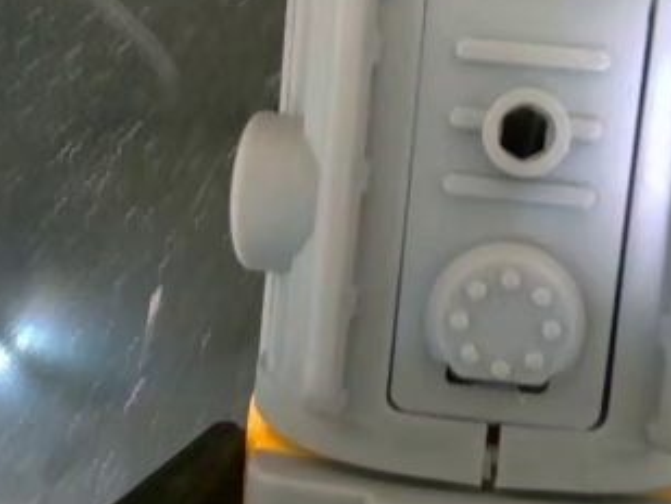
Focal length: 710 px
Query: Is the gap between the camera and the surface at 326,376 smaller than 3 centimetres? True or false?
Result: False
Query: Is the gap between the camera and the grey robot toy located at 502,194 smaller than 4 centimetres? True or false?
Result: False
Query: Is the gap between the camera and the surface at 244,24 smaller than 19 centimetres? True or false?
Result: True
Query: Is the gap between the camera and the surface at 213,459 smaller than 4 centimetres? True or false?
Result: False
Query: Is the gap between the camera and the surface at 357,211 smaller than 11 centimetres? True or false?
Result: True
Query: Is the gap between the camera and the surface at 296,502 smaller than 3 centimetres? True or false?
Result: False
